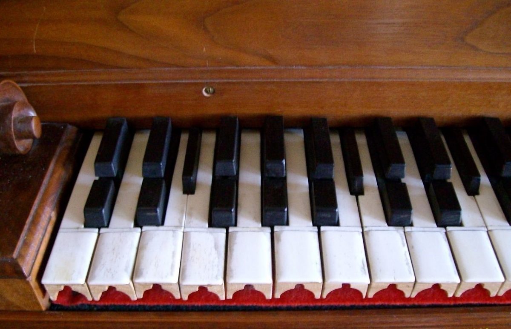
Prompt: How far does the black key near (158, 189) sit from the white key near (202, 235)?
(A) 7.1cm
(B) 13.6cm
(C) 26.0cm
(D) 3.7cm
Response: (D)

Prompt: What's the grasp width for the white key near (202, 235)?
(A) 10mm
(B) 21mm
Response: (B)

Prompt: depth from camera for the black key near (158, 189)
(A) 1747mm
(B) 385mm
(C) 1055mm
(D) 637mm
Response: (B)

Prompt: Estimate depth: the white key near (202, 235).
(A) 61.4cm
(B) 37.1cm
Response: (B)

